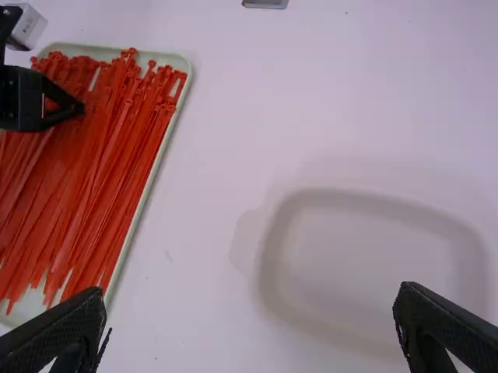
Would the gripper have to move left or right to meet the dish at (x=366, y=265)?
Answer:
Right, no doubt.
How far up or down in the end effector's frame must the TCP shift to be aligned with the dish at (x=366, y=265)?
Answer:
Move the gripper 0.120 metres down.
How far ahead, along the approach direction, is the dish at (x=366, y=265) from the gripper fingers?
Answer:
0.161 metres ahead.
